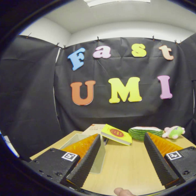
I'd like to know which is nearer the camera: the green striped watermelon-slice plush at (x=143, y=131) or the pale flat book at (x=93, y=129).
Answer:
The green striped watermelon-slice plush
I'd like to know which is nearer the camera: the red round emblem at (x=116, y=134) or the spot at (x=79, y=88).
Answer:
The red round emblem at (x=116, y=134)
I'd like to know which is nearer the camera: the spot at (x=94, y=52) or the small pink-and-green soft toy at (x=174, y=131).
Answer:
The small pink-and-green soft toy at (x=174, y=131)
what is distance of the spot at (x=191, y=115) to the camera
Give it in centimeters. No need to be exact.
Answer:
Approx. 57 cm
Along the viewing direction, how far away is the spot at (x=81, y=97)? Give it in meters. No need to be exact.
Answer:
Approx. 1.05 m
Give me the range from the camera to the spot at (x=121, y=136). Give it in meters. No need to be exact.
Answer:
Approx. 0.62 m
